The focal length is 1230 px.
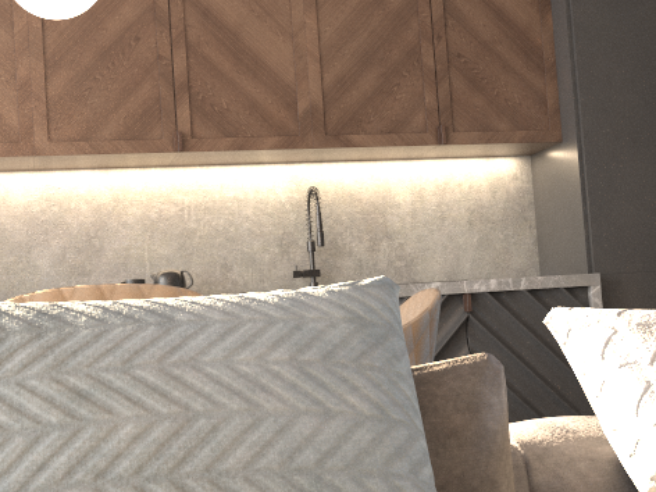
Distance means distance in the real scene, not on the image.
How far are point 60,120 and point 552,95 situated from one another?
213cm

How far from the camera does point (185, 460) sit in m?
1.00

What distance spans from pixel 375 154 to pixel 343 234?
0.38 meters

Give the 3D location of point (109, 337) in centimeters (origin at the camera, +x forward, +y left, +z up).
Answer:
(110, 20, -8)

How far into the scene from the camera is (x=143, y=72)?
499cm

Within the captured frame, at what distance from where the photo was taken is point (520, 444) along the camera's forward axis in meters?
1.42

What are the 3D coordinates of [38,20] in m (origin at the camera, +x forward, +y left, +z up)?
(4.90, 1.15, 0.90)

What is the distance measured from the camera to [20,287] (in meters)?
5.12

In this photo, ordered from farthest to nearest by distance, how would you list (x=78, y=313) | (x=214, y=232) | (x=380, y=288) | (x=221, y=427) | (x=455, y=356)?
(x=214, y=232), (x=455, y=356), (x=380, y=288), (x=78, y=313), (x=221, y=427)

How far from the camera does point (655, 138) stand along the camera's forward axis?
5349 mm

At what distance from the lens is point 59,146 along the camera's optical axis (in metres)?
4.87

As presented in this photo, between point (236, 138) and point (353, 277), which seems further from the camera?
point (353, 277)

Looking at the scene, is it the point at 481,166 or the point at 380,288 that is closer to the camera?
the point at 380,288

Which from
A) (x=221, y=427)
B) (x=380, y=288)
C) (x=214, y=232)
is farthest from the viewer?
(x=214, y=232)

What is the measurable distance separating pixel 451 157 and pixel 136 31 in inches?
61.2

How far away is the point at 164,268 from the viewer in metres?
5.27

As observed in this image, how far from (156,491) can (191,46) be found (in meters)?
4.21

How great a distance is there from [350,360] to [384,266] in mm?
4387

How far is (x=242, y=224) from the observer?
5.38 m

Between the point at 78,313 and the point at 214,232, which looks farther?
the point at 214,232

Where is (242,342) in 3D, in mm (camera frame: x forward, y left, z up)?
(1119, 78, -88)

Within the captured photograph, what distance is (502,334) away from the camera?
16.5ft

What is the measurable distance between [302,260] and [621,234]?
139 cm
